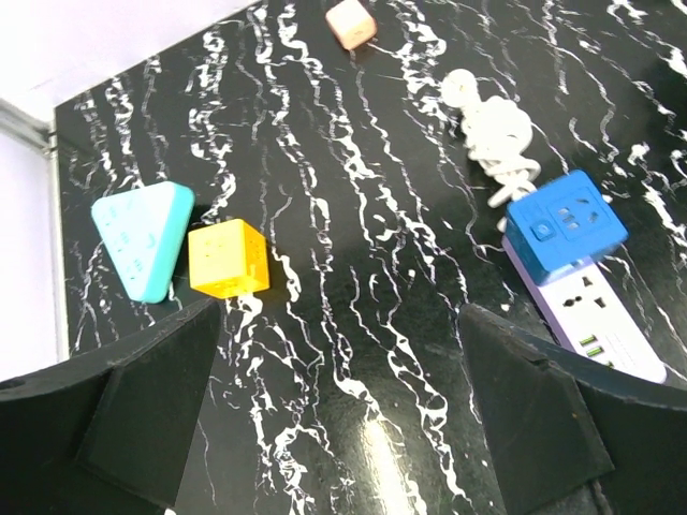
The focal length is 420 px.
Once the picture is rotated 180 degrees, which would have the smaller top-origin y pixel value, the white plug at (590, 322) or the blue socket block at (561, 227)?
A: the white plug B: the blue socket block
A: the white plug
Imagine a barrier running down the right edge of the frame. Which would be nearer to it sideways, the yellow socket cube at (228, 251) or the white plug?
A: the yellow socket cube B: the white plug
B: the white plug
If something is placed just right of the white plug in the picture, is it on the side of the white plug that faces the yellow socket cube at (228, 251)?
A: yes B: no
B: no
